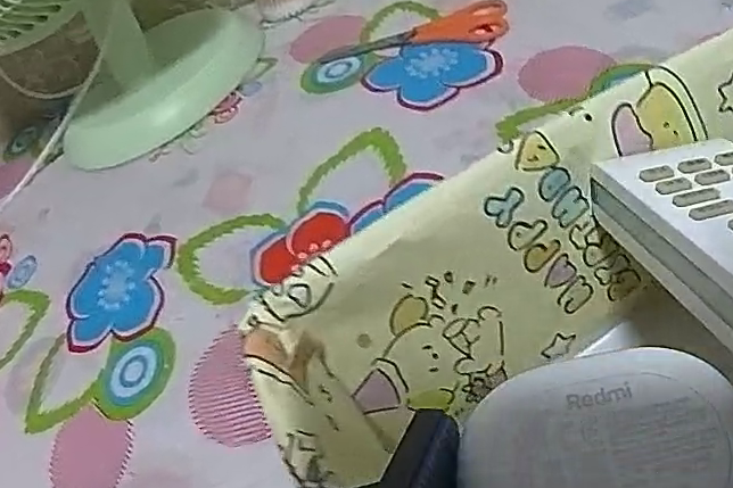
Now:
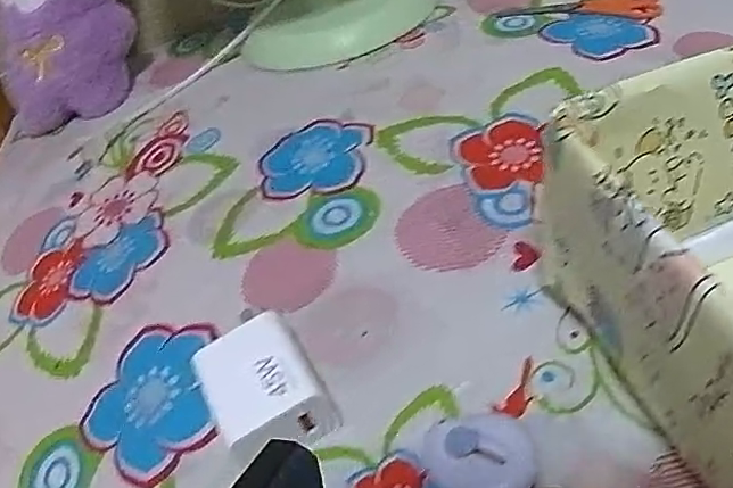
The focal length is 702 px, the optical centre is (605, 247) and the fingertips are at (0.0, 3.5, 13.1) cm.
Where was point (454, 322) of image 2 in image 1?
out of view
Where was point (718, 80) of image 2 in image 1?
[494, 203]
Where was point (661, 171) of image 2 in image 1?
[441, 342]
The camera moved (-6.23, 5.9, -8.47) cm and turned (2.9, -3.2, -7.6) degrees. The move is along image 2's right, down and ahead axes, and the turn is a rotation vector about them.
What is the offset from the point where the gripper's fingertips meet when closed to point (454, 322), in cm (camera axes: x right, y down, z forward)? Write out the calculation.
Match in image 1: out of view, so can't triangulate
Estimated depth ≈ 30.2 cm
Right of the camera = (x - centre x) × depth / focal length = (454 - 605) × 30.2 / 702 = -6.5 cm
Down from the camera = (y - centre y) × depth / focal length = (322 - 247) × 30.2 / 702 = 3.2 cm
Offset = (right, down, depth) - fingertips = (-6.5, 3.2, 30.2) - (0.0, 3.5, 13.1) = (-6.5, -0.3, 17.1) cm
Would the fingertips close on that exact spot? no
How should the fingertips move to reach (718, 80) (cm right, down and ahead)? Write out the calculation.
Match in image 1: (494, 203)
Lens distortion: small
Corrected for the turn = (494, 203) rotated by (-2.9, 3.2, 7.6) degrees = (538, 227)
Shift in x = 538 - 718 = -180 px
Pixels from centre = 538 - 605 = -67 px
Depth = (focal length × move right - pixels from centre × move ahead) / shift = (702 × (-6.23) - (-67) × (-8.47)) / (-180) = (-4373.46 - 567.49) / (-180) = -4940.95 / (-180) = 27.4 cm
Right of the camera ≈ 4.5 cm
Down from the camera ≈ -6.7 cm
Offset = (right, down, depth) - fingertips = (4.5, -6.7, 27.4) - (0.0, 3.5, 13.1) = (4.5, -10.2, 14.3) cm
Would the fingertips close on that exact spot? no
